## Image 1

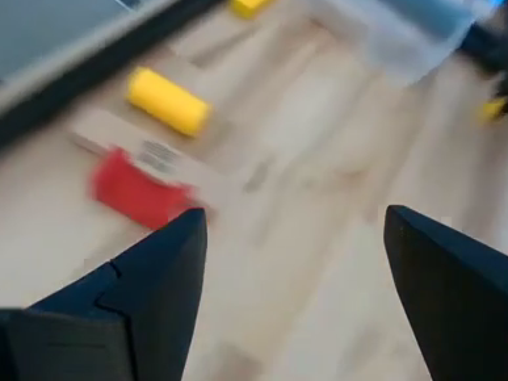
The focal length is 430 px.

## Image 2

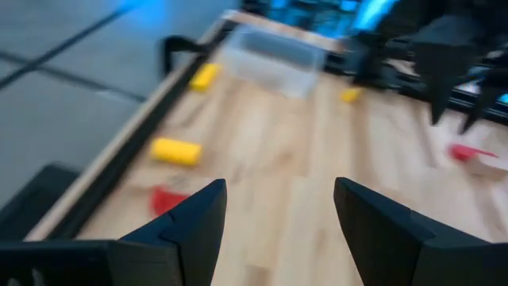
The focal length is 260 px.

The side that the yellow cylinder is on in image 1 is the left.
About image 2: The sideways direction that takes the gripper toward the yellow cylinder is left.
